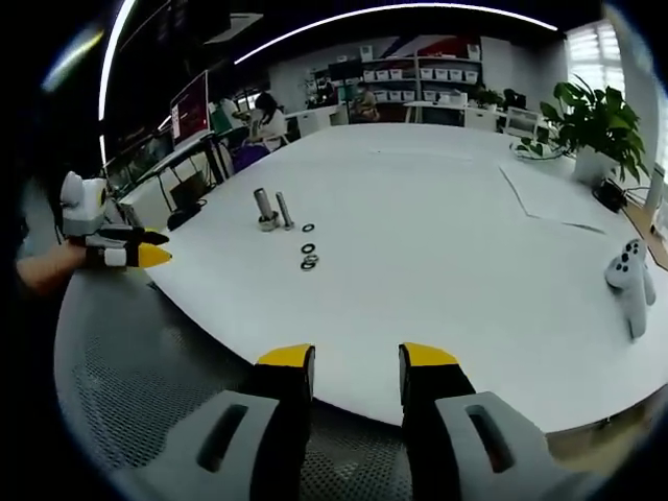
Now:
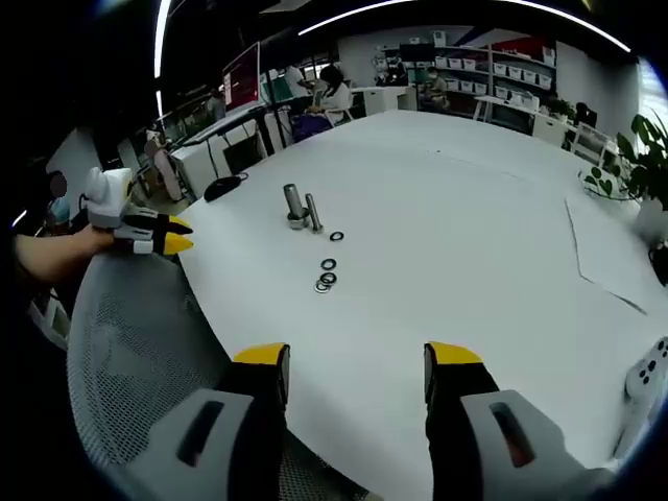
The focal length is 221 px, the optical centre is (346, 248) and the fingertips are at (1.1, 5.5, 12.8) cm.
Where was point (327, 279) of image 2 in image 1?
[310, 259]
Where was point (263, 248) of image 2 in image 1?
[241, 251]
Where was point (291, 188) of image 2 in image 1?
[261, 192]
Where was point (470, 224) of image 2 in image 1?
[421, 198]
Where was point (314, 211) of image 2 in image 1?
[285, 208]
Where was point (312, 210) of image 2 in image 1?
[283, 207]
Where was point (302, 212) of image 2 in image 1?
[271, 214]
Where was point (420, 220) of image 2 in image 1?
[378, 203]
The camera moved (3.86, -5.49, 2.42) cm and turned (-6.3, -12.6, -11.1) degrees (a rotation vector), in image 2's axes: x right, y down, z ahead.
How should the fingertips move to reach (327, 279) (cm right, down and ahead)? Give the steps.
Same point in image 1: (310, 259)
Lens distortion: small
Corrected for the turn = (310, 259) rotated by (6.3, 12.6, 11.1) degrees = (360, 232)
Shift in y = 232 − 279 = -47 px
Pixels from centre = 232 − 248 = -16 px
Depth = (focal length × move down − pixels from centre × move ahead) ÷ shift = (221 × (-5.49) − (-16) × 2.42) ÷ (-47) = (-1213.29 − (-38.72)) ÷ (-47) = -1174.57 ÷ (-47) = 25.0 cm
Right of the camera = (x − centre x) × depth ÷ focal length = (327 − 346) × 25.0 ÷ 221 = -2.1 cm
Down from the camera = (y − centre y) × depth ÷ focal length = (279 − 248) × 25.0 ÷ 221 = 3.5 cm
From the fingertips = (right, down, depth) − fingertips = (-2.1, 3.5, 25.0) − (1.1, 5.5, 12.8) = (-3.2, -2.0, 12.2) cm
Would closing now pinch that exact spot? no
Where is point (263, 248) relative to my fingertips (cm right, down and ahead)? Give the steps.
Same point in image 1: (241, 251)
Lens distortion: too large to triangulate
Depth by eye ≈ 31.0 cm
Right of the camera ≈ -12.3 cm
Down from the camera ≈ 0.0 cm
From the fingertips = (right, down, depth) − fingertips = (-12.3, 0.0, 31.0) − (1.1, 5.5, 12.8) = (-13.4, -5.5, 18.2) cm
Would closing now pinch that exact spot? no
